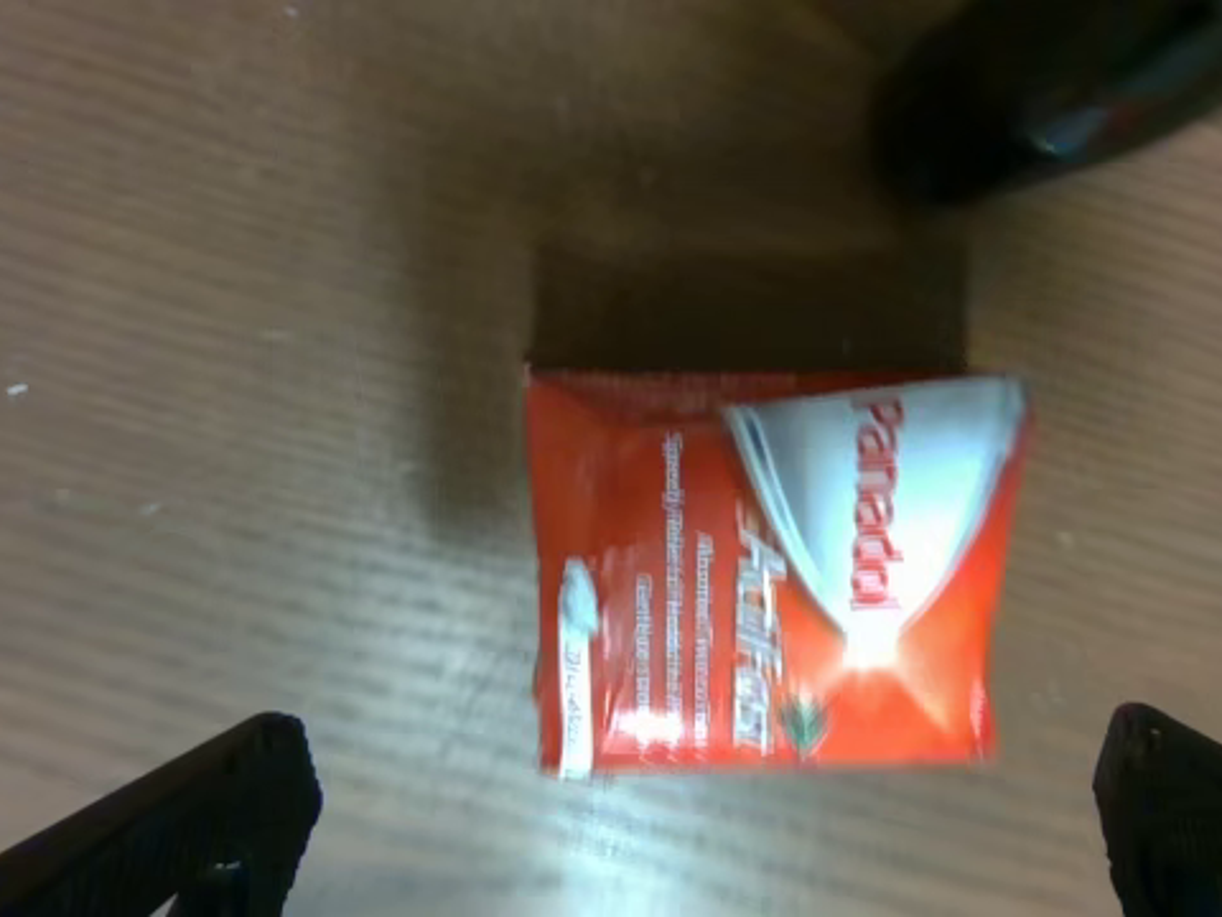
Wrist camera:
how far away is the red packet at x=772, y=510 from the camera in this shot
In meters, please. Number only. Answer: 0.134
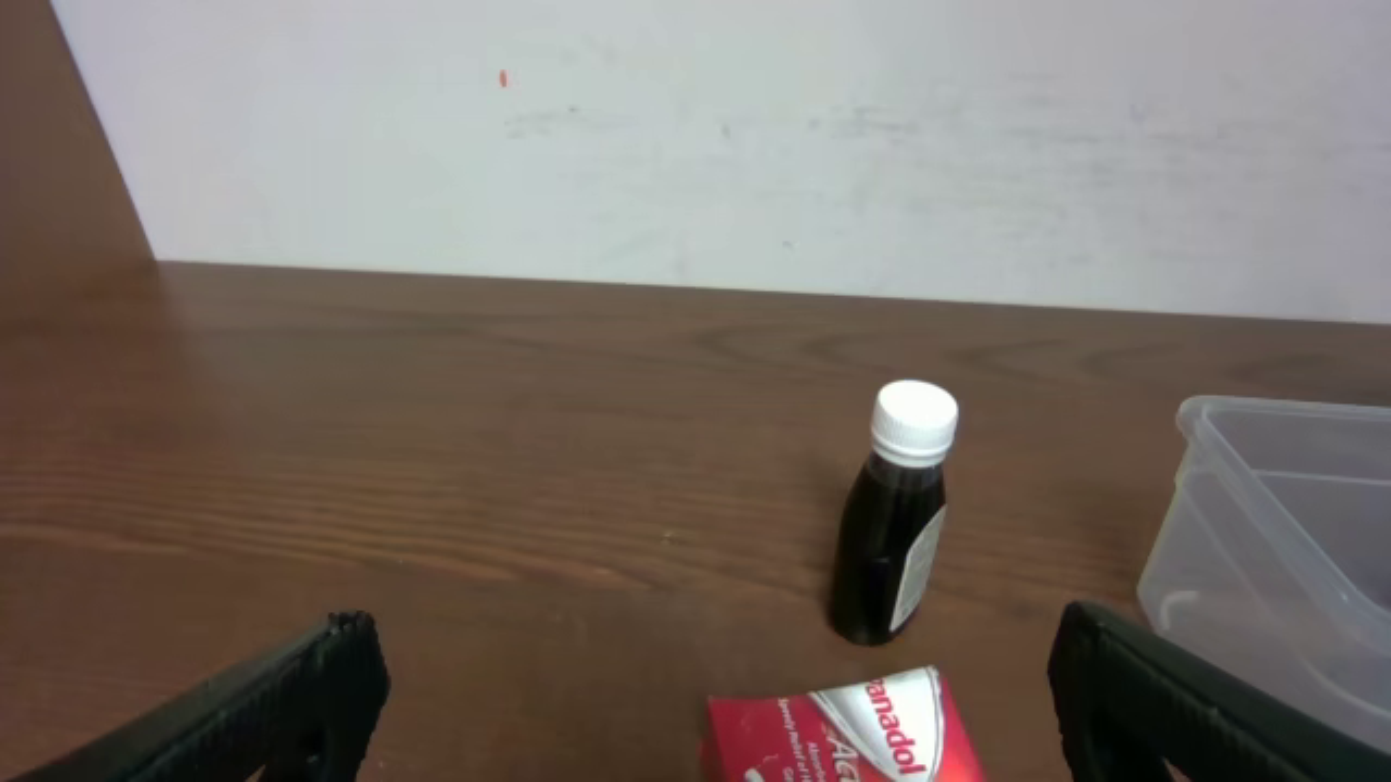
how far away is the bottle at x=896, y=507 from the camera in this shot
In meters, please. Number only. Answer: 0.267
